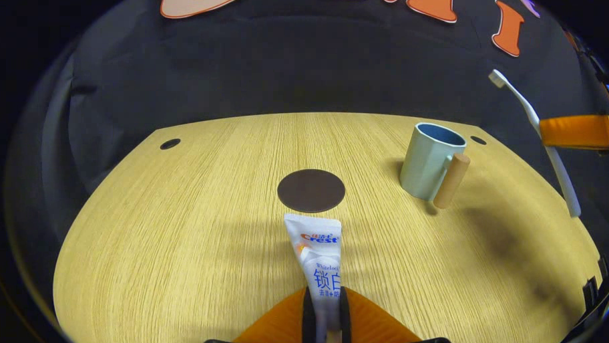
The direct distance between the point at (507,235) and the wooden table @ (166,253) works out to 473 millimetres.
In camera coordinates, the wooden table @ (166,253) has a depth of 204 millimetres.
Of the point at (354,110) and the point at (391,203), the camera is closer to the point at (391,203).
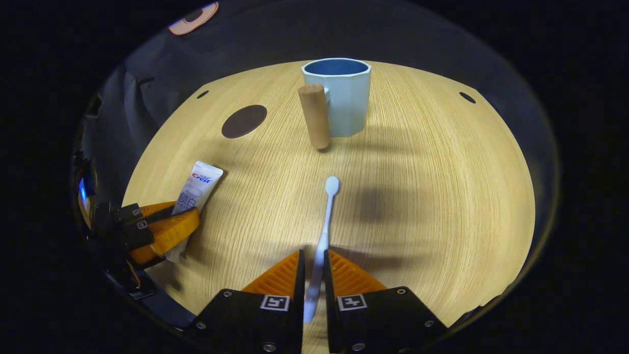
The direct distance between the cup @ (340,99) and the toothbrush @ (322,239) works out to 165 millimetres.
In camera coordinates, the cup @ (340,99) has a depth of 156 millimetres.
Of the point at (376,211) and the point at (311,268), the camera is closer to the point at (311,268).
